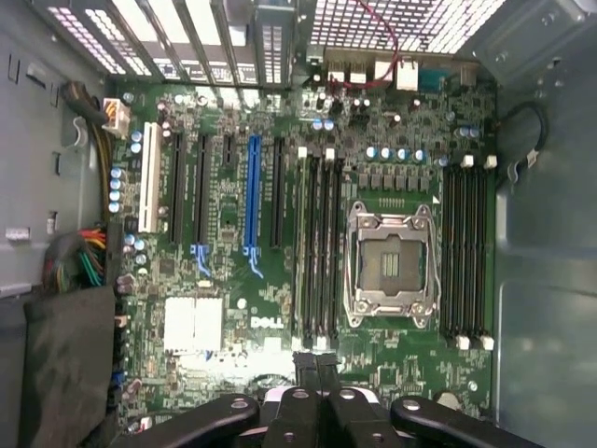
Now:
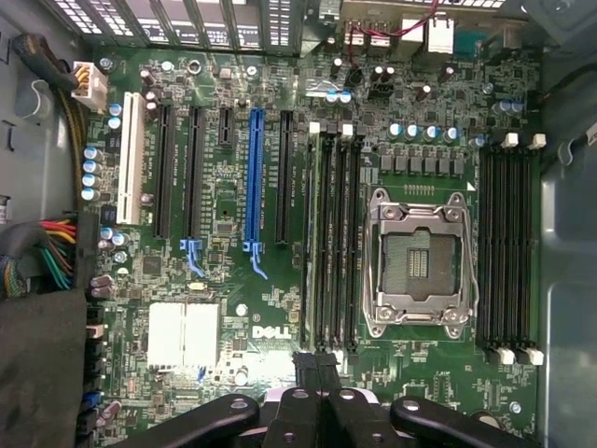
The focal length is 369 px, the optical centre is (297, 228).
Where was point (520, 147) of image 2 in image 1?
[475, 167]
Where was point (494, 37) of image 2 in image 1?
[455, 74]
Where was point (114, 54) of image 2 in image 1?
[134, 89]
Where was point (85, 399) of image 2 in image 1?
[113, 376]
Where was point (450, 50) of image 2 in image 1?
[415, 88]
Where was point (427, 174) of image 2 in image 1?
[398, 189]
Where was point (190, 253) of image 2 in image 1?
[199, 256]
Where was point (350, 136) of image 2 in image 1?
[332, 159]
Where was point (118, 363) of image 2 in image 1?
[139, 348]
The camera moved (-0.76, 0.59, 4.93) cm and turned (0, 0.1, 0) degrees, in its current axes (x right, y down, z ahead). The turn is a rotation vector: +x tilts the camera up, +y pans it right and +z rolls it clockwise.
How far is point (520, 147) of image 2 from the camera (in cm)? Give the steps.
In image 1: (475, 167)
Lens distortion: small
Corrected for the turn = (475, 167) rotated by (0, -0.1, 0) degrees = (474, 167)
Shift in x = 474 - 520 = -46 px
Pixels from centre = 474 - 297 = 177 px
Depth = (focal length * move right - pixels from centre * move ahead) / shift = (369 * (-0.76) - 177 * 4.93) / (-46) = (-280.44 - 872.61) / (-46) = -1153.05 / (-46) = 25.1 cm
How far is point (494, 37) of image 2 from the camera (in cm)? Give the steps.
In image 1: (455, 74)
Lens distortion: small
Corrected for the turn = (455, 74) rotated by (0, -0.1, 0) degrees = (454, 74)
Shift in x = 454 - 494 = -40 px
Pixels from centre = 454 - 297 = 157 px
Depth = (focal length * move right - pixels from centre * move ahead) / shift = (369 * (-0.76) - 157 * 4.93) / (-40) = (-280.44 - 774.01) / (-40) = -1054.45 / (-40) = 26.4 cm
